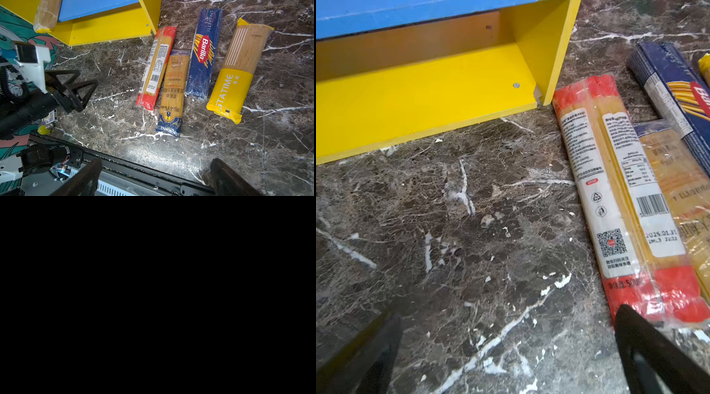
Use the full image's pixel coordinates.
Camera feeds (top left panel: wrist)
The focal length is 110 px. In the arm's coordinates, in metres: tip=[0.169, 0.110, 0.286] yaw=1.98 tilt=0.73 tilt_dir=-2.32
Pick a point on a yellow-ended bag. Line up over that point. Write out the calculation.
Yellow-ended bag: pixel (232, 88)
Where the gripper would land: (184, 134)
Gap right in the image ~ 0.137 m
Gap up in the image ~ 0.120 m
Image right, in the arm's axes = (cos(yaw), sin(yaw)) = (cos(1.98), sin(1.98)) = (-0.398, 0.917)
Image up, in the arm's axes = (-sin(yaw), cos(yaw)) = (-0.917, -0.398)
Move = gap right * image right + gap up * image up = 0.137 * (-0.398, 0.917) + 0.120 * (-0.917, -0.398) = (-0.165, 0.078) m
Goal = tip + move = (0.169, 0.110) + (-0.165, 0.078) = (0.004, 0.188) m
Distance to move = sqrt((-0.165)**2 + 0.078**2) = 0.183 m
Lined up already (within 0.02 m)? 0.183 >= 0.02, so no
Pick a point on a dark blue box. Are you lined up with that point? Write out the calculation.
Dark blue box: pixel (204, 50)
Where the gripper would land: (184, 134)
Gap right in the image ~ 0.073 m
Gap up in the image ~ 0.229 m
Image right, in the arm's axes = (cos(yaw), sin(yaw)) = (cos(1.98), sin(1.98)) = (-0.398, 0.917)
Image up, in the arm's axes = (-sin(yaw), cos(yaw)) = (-0.917, -0.398)
Move = gap right * image right + gap up * image up = 0.073 * (-0.398, 0.917) + 0.229 * (-0.917, -0.398) = (-0.239, -0.024) m
Goal = tip + move = (0.169, 0.110) + (-0.239, -0.024) = (-0.070, 0.086) m
Distance to move = sqrt((-0.239)**2 + (-0.024)**2) = 0.240 m
Lined up (within 0.02 m)? 0.240 >= 0.02, so no
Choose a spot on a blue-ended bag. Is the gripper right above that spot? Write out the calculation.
Blue-ended bag: pixel (173, 91)
Where the gripper would land: (184, 134)
Gap right in the image ~ -0.025 m
Gap up in the image ~ 0.125 m
Image right, in the arm's axes = (cos(yaw), sin(yaw)) = (cos(1.98), sin(1.98)) = (-0.398, 0.917)
Image up, in the arm's axes = (-sin(yaw), cos(yaw)) = (-0.917, -0.398)
Move = gap right * image right + gap up * image up = -0.025 * (-0.398, 0.917) + 0.125 * (-0.917, -0.398) = (-0.105, -0.073) m
Goal = tip + move = (0.169, 0.110) + (-0.105, -0.073) = (0.064, 0.037) m
Distance to move = sqrt((-0.105)**2 + (-0.073)**2) = 0.128 m
Lined up (within 0.02 m)? 0.128 >= 0.02, so no
